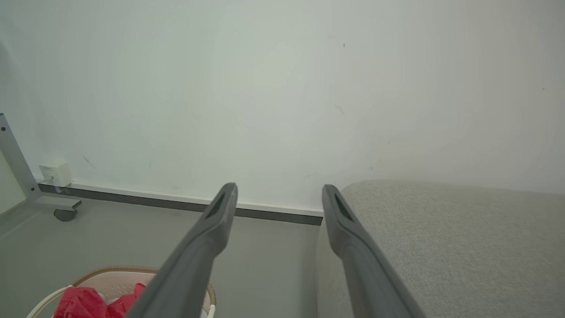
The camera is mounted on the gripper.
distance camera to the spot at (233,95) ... 63.2 centimeters
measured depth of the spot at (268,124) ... 66.1 centimeters
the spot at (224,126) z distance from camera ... 68.1 centimeters
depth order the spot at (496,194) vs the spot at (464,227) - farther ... the spot at (496,194)
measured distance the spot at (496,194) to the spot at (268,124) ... 55.5 centimeters
